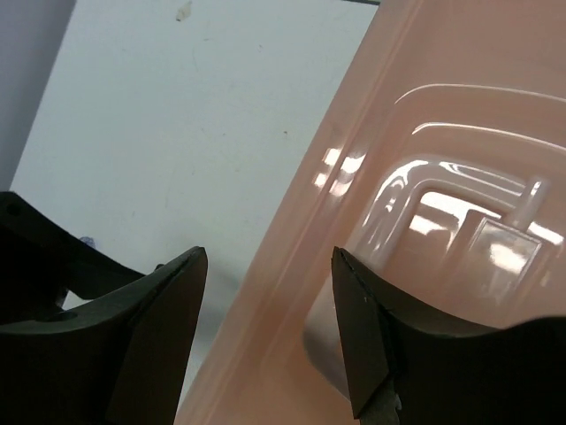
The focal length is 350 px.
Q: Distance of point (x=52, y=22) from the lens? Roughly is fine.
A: about 63 cm
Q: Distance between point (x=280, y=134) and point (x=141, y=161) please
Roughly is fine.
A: about 23 cm
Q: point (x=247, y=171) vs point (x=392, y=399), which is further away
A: point (x=247, y=171)
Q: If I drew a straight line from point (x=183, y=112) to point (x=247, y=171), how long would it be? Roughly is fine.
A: about 14 cm
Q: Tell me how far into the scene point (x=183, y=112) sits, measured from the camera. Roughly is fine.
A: about 48 cm
